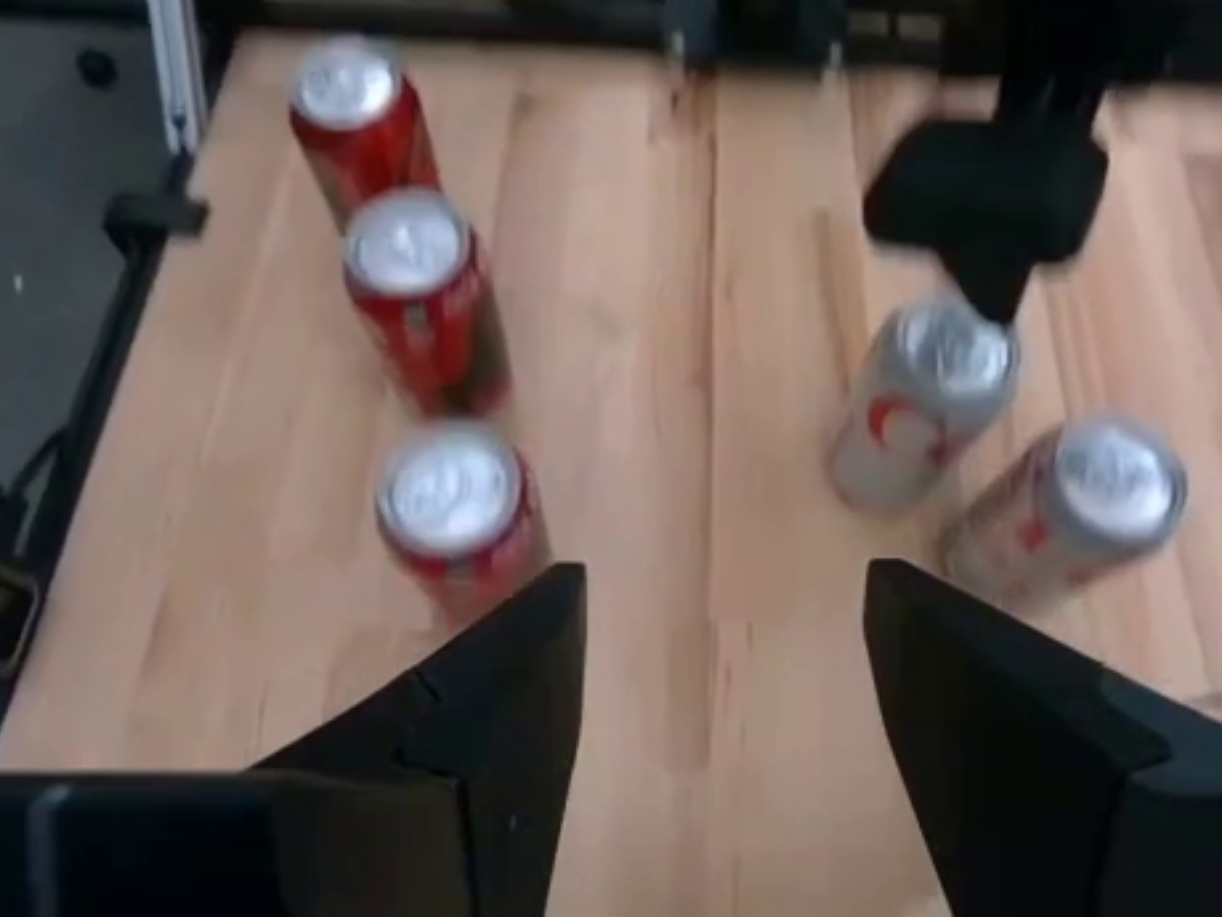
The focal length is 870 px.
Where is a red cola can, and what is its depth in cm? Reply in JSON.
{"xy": [463, 532], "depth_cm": 32.5}
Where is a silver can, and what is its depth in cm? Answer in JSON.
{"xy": [1077, 514], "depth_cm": 34.0}
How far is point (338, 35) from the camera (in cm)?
60.3
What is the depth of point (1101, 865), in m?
0.061
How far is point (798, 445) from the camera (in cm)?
48.2
